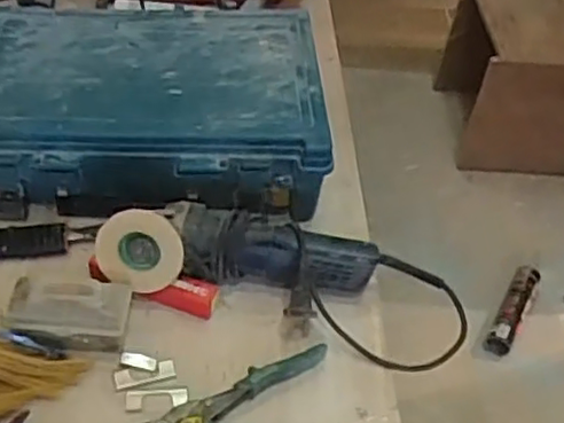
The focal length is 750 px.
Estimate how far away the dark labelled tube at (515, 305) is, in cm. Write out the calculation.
Edge pixels: (534, 266), (493, 354)
Actual span ≈ 19.2 cm
Span in pixels = √((534 - 493)² + (354 - 266)²) = 97 px
Depth = focal length · actual span / span in pixels = 750 · 19.2 / 97 = 148.5 cm
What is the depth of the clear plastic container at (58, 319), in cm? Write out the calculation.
Edge pixels: (7, 304), (128, 322)
Actual span ≈ 13.1 cm
Span in pixels = √((128 - 7)² + (322 - 304)²) = 122 px
Depth = focal length · actual span / span in pixels = 750 · 13.1 / 122 = 80.5 cm
